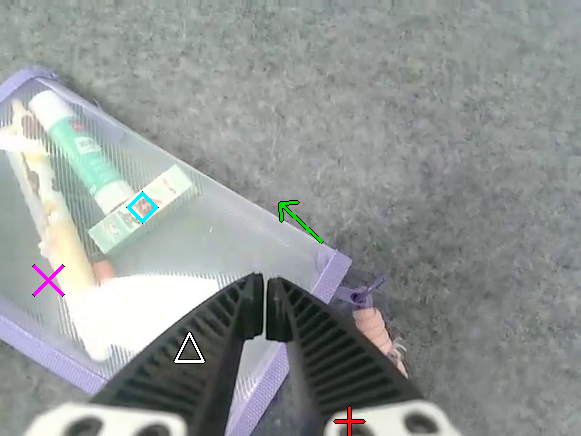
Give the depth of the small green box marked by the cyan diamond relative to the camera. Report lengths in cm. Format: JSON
{"answer_cm": 23.9}
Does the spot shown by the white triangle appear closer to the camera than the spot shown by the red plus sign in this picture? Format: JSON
{"answer": false}
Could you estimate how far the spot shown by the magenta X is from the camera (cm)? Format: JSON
{"answer_cm": 22.5}
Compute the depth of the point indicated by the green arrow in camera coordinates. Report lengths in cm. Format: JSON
{"answer_cm": 24.7}
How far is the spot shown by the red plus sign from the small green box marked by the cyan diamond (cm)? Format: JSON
{"answer_cm": 19.6}
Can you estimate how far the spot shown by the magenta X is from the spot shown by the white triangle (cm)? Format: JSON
{"answer_cm": 16.8}
